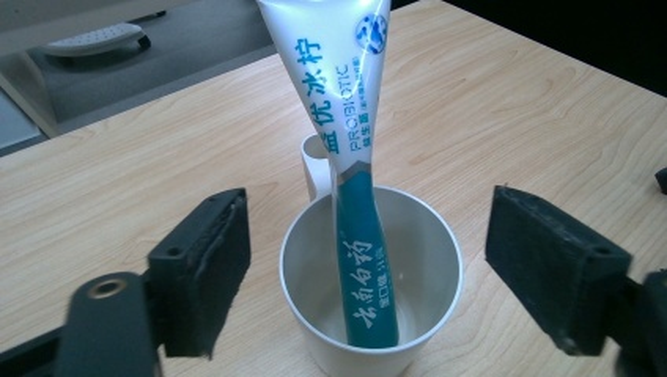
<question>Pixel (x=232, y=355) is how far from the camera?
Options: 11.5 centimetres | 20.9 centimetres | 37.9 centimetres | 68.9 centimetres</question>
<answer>20.9 centimetres</answer>
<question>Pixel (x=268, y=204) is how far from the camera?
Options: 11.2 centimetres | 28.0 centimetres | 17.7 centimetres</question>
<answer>28.0 centimetres</answer>
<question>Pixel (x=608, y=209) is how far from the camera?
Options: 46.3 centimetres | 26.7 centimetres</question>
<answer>26.7 centimetres</answer>
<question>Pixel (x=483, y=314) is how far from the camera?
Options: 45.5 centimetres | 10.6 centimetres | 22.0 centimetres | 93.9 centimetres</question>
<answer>22.0 centimetres</answer>
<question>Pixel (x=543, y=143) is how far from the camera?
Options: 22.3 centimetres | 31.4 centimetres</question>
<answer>31.4 centimetres</answer>
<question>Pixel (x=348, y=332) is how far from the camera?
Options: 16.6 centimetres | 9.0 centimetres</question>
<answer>16.6 centimetres</answer>
